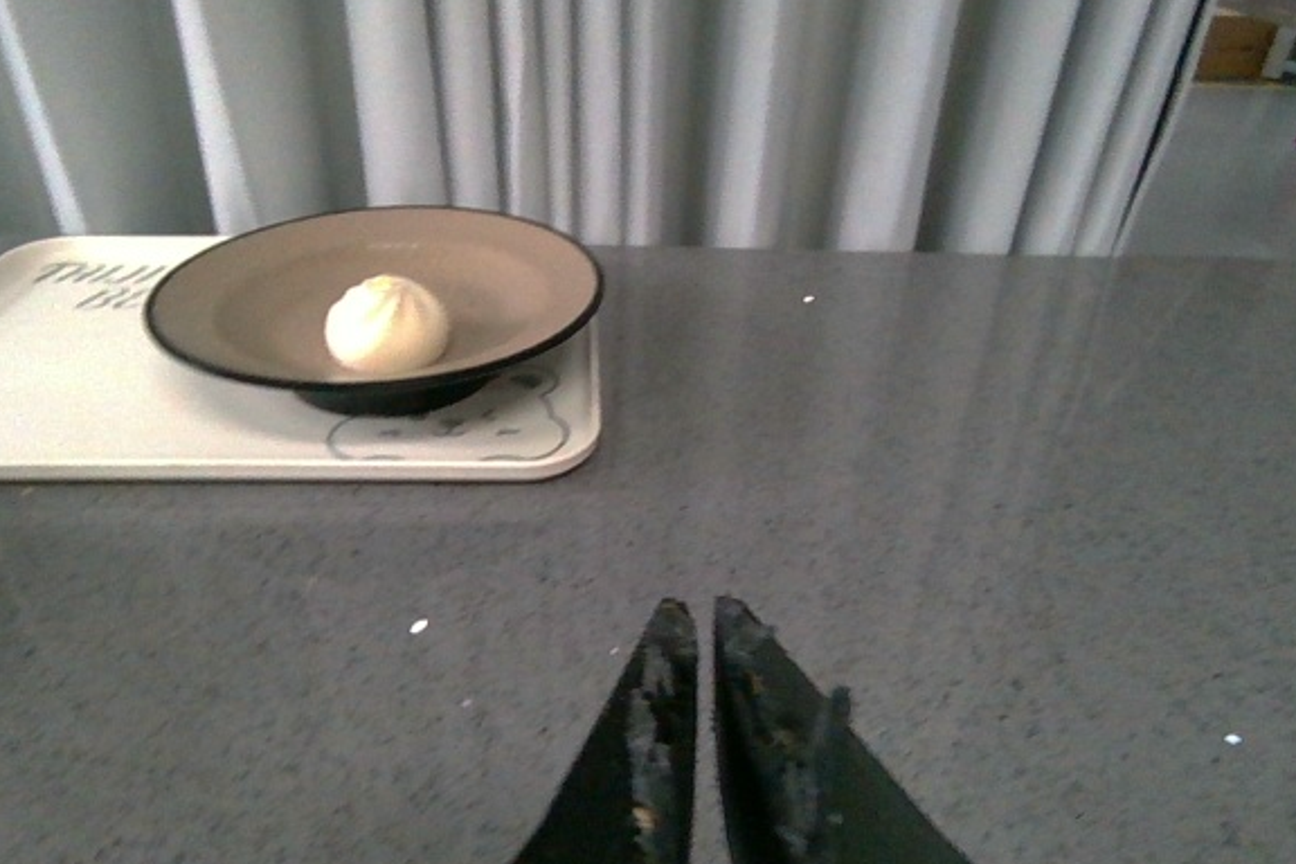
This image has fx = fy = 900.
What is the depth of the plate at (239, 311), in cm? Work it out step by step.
Actual span ≈ 21.7 cm
Edges: (145, 310), (595, 310)
Span in the image = 595 - 145 = 450 px
Distance from the camera = focal length · actual span / span in the image = 900 · 21.7 / 450 = 43.4 cm
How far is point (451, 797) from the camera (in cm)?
26.6
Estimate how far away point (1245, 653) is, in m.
0.323
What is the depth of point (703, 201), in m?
0.662
